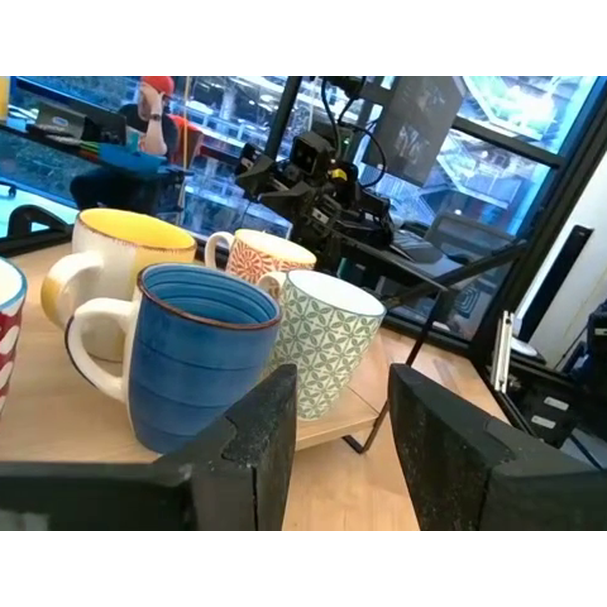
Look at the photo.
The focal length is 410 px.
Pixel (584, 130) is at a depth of 63.5 centimeters.
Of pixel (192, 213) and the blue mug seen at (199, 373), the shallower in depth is the blue mug seen at (199, 373).
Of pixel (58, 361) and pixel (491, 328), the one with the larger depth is pixel (491, 328).
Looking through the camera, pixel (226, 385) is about 23.5 centimeters away.
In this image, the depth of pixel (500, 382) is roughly 67.5 centimeters.
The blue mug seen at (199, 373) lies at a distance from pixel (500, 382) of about 59.8 centimeters.
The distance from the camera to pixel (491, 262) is 72.1 centimeters.
